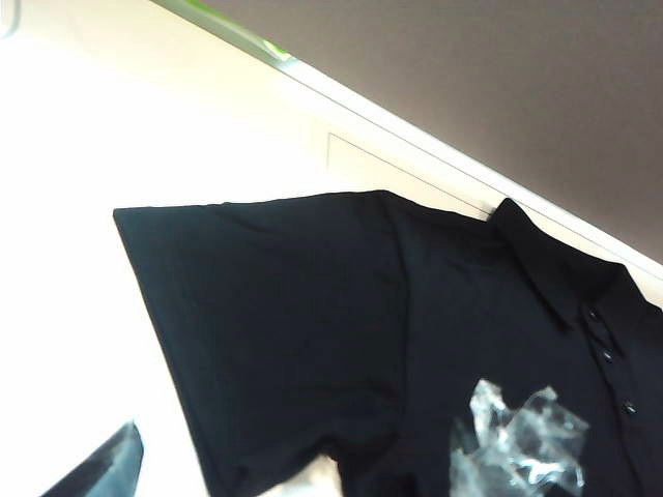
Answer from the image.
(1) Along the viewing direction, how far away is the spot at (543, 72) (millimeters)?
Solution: roughly 385 mm
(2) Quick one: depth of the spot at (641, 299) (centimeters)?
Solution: roughly 47.1 cm
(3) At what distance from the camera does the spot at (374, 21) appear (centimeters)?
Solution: roughly 36.5 cm
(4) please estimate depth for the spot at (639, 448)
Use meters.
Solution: roughly 0.344 m
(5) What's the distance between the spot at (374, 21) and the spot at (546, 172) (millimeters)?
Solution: roughly 230 mm
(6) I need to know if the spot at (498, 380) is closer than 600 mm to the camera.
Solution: yes
